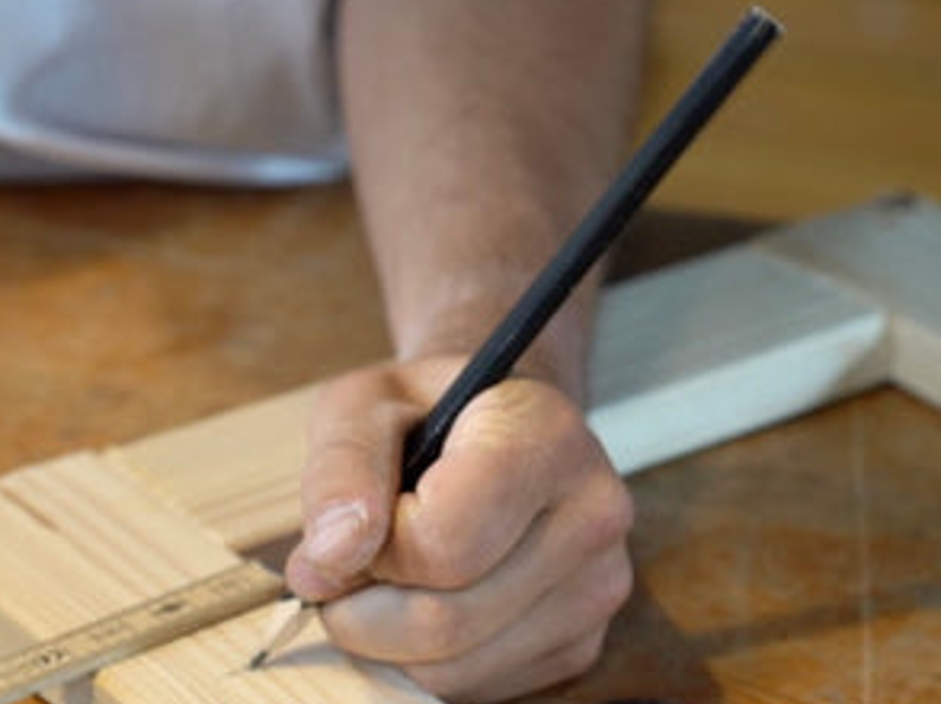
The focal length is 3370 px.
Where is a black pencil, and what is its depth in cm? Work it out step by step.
Pixel: (571, 264)
Edge pixels: (257, 660), (763, 14)
Span in pixels = √((763 - 257)² + (660 - 14)²) = 821 px
Actual span ≈ 16.0 cm
Distance from the camera = focal length × actual span / span in pixels = 3370 × 16.0 / 821 = 65.7 cm
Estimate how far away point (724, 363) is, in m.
0.81
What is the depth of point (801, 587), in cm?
75.3
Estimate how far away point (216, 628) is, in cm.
70.7
